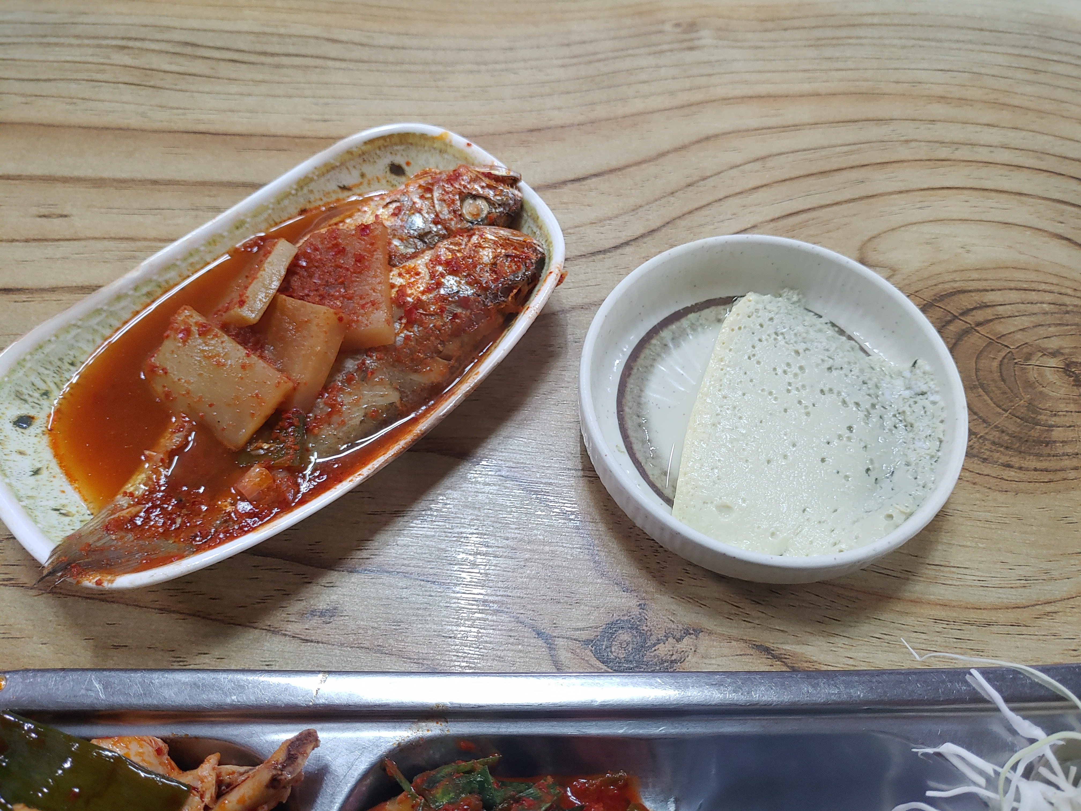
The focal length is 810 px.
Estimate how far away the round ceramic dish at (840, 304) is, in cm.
26.5
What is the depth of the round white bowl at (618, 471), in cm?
26.5
